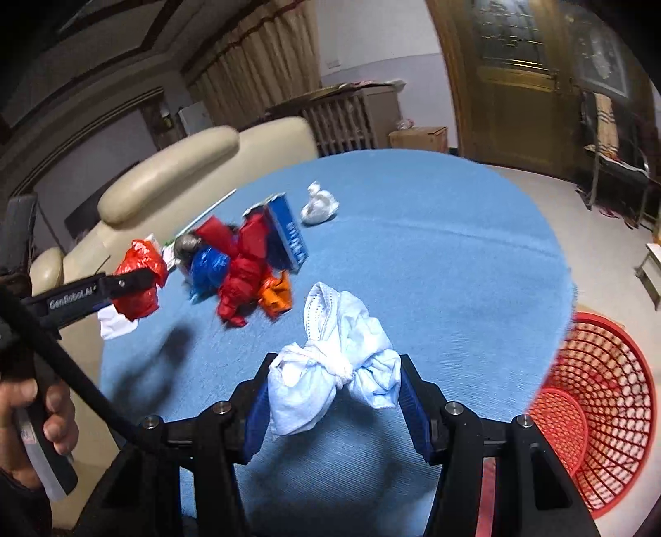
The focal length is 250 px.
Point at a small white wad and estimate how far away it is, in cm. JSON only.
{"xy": [318, 205], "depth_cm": 36.8}
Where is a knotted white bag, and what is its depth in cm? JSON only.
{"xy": [331, 372], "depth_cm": 10.5}
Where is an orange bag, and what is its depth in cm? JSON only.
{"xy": [277, 295], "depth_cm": 26.1}
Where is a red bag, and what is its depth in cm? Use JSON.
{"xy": [242, 269], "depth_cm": 24.6}
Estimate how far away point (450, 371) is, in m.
0.17
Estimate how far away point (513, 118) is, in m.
1.47
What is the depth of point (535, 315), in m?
0.17
